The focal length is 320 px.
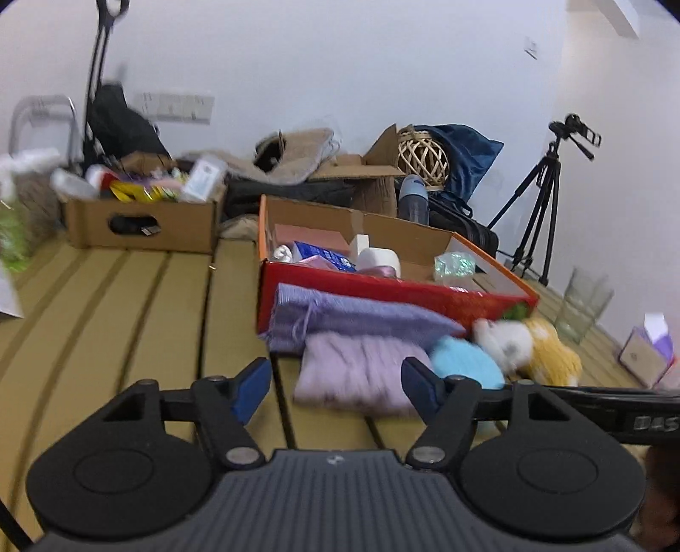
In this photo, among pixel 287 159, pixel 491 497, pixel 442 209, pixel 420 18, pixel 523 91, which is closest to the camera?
pixel 491 497

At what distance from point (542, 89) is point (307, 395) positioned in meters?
1.598

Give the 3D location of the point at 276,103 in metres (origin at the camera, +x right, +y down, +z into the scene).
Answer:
(-0.184, -0.551, 0.835)

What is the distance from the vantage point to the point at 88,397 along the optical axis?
0.157 metres

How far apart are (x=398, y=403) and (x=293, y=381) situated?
81mm

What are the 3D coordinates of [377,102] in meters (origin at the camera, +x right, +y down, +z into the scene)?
(0.132, -0.604, 0.912)

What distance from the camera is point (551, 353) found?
267 mm

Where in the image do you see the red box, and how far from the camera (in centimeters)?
(382,292), 27.2 centimeters

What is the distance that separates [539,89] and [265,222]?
1465mm

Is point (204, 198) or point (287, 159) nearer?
point (204, 198)

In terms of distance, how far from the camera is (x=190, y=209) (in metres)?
0.350

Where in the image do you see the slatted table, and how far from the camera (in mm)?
(127, 305), 254 mm

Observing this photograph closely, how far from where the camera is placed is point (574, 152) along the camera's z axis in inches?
56.46

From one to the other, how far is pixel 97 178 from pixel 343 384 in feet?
1.355

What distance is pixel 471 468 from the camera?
5.2cm

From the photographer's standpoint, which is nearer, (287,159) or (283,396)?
(283,396)

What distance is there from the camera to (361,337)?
0.747 feet

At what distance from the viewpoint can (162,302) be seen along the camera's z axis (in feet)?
0.899

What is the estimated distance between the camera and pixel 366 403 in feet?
0.659
